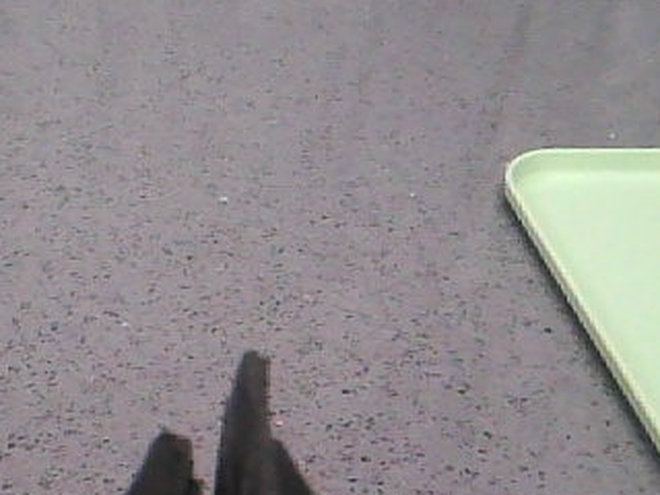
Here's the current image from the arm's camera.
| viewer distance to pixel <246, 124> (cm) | 55.1 |
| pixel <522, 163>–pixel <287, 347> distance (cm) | 19.1 |
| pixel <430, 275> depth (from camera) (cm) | 45.4 |
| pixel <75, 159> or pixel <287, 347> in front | pixel <287, 347> |
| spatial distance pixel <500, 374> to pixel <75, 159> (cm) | 23.7 |
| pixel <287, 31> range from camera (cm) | 65.9 |
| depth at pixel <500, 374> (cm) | 40.3 |
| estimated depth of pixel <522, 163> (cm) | 53.0 |
